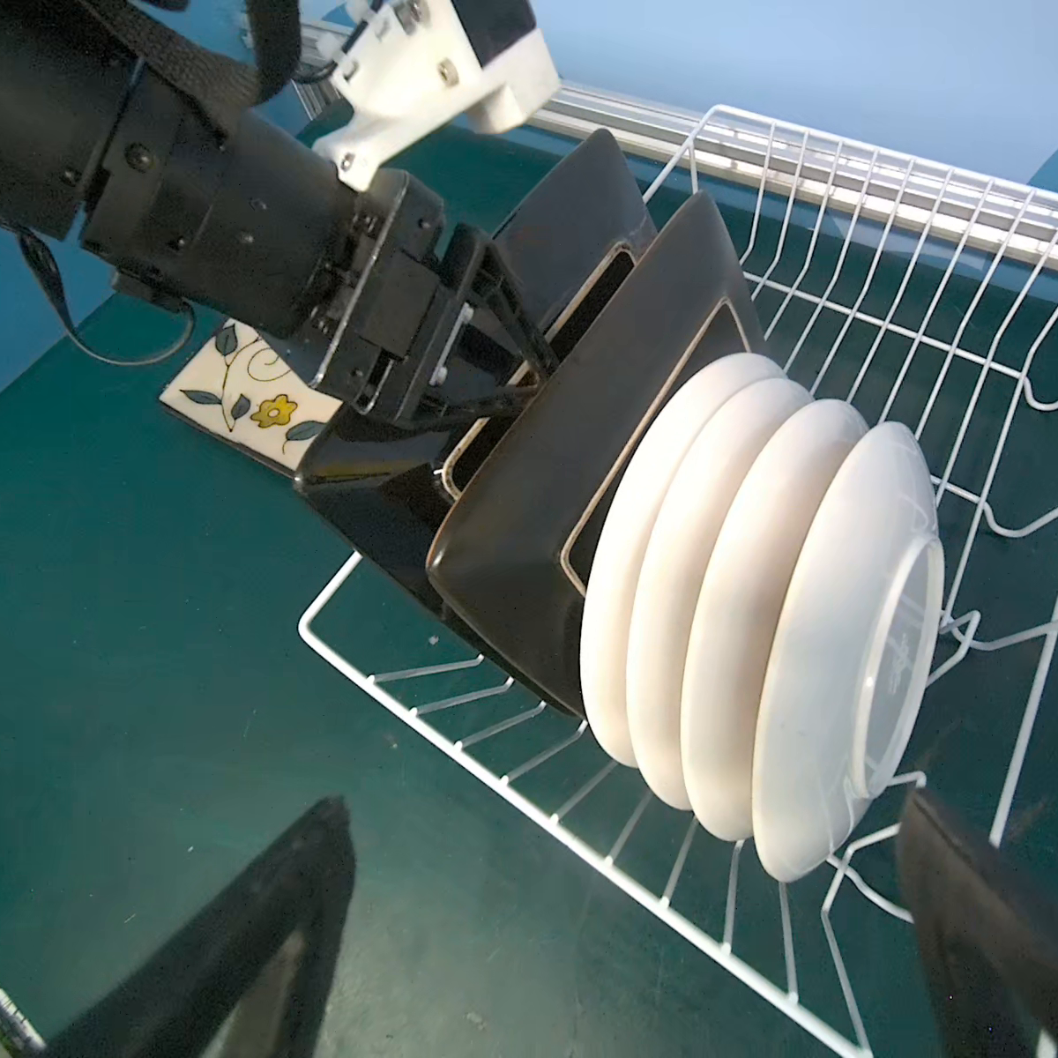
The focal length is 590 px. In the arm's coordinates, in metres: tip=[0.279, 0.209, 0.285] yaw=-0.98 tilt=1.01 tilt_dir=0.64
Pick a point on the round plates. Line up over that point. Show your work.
Round plates: pixel (815, 642)
Where the gripper would land: (646, 850)
Gap right in the picture ≈ 0.066 m
Gap up in the picture ≈ 0.057 m
Picture right, in the arm's axes = (cos(yaw), sin(yaw)) = (cos(-0.98), sin(-0.98)) = (0.557, -0.830)
Picture up, in the arm's axes = (-sin(yaw), cos(yaw)) = (0.830, 0.557)
Move = gap right × picture right + gap up × picture up = 0.066 × (0.557, -0.830) + 0.057 × (0.830, 0.557) = (0.084, -0.023) m
Target = tip + move = (0.279, 0.209) + (0.084, -0.023) = (0.363, 0.186) m
Length of the move = √(0.084² + (-0.023)²) = 0.087 m
Lined up already (within 0.02 m)? 0.087 ≥ 0.02, so no
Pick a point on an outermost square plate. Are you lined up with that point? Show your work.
Outermost square plate: pixel (573, 210)
Where the gripper would land: (646, 850)
Gap right in the picture ≈ -0.018 m
Gap up in the picture ≈ 0.233 m
Picture right, in the arm's axes = (cos(yaw), sin(yaw)) = (cos(-0.98), sin(-0.98)) = (0.557, -0.830)
Picture up, in the arm's axes = (-sin(yaw), cos(yaw)) = (0.830, 0.557)
Move = gap right × picture right + gap up × picture up = -0.018 × (0.557, -0.830) + 0.233 × (0.830, 0.557) = (0.183, 0.145) m
Target = tip + move = (0.279, 0.209) + (0.183, 0.145) = (0.462, 0.354) m
Length of the move = √(0.183² + 0.145²) = 0.233 m
Lined up (within 0.02 m)? 0.233 ≥ 0.02, so no
